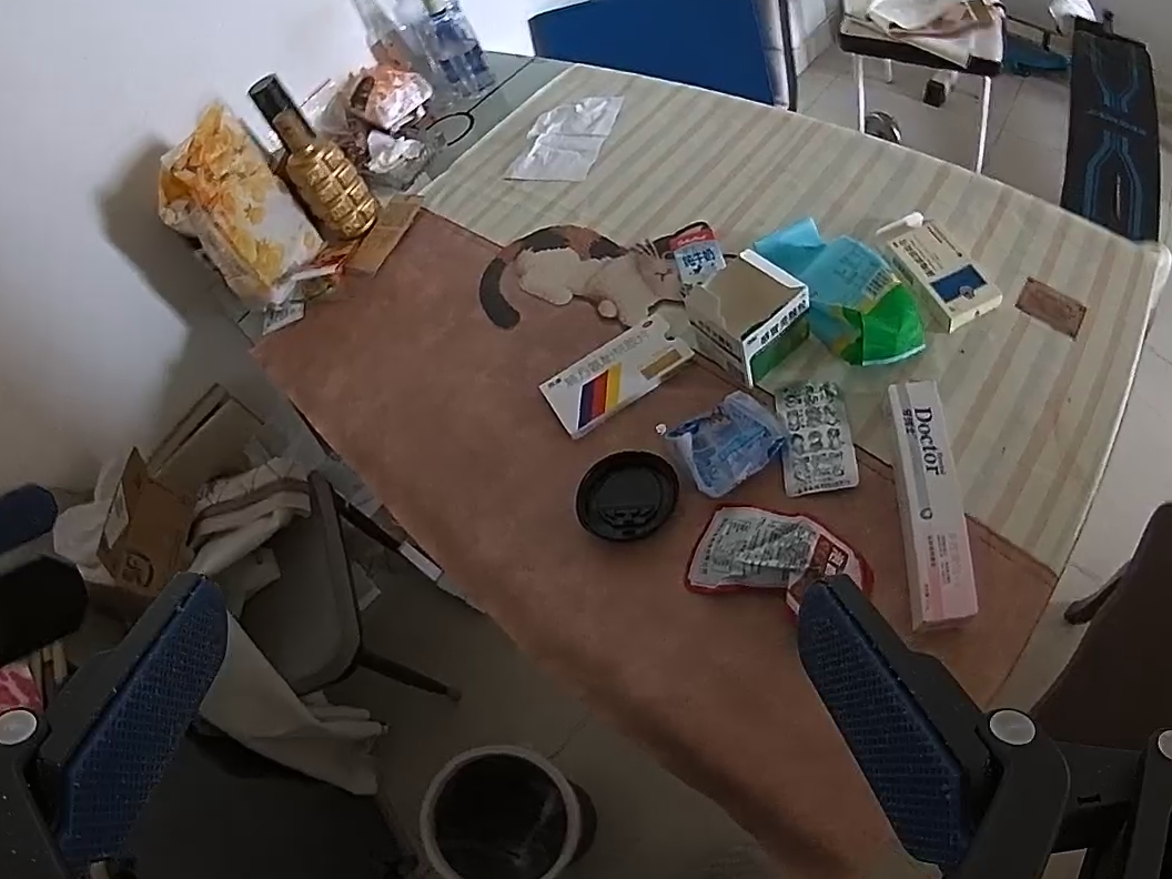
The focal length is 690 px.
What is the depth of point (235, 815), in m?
0.821
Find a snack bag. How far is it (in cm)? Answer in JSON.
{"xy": [233, 212], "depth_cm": 85.0}
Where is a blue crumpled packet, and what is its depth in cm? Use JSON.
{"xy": [720, 447], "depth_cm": 57.1}
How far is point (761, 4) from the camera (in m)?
1.091
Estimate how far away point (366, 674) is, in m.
1.343
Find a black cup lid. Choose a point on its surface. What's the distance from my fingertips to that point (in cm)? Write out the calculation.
Where the fingertips would meet: at (520, 572), depth ≈ 12.9 cm
Black cup lid: at (627, 496), depth ≈ 59.2 cm
Ahead = object depth - fingertip depth = 59.2 - 12.9 = 46.3 cm
Right of the fingertips ≈ 9.7 cm
Down from the fingertips ≈ 6.3 cm
Total distance = √(ahead² + right² + down²) = √(46.3² + 9.7² + 6.3²) = 47.7 cm
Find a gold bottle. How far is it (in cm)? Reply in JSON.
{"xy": [321, 173], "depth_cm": 88.2}
